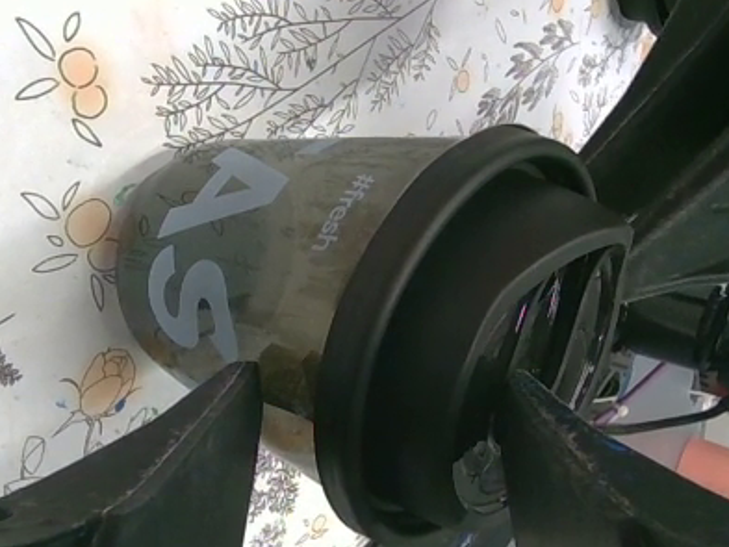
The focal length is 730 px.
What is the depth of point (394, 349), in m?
0.124
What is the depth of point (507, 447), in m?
0.129
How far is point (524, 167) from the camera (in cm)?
14.4
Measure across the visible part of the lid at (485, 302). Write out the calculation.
Physical size ~ 7.4 cm
Edges: (319, 472), (592, 195)
Apparent size = sqrt((592 - 319)**2 + (472 - 195)**2) = 389 px
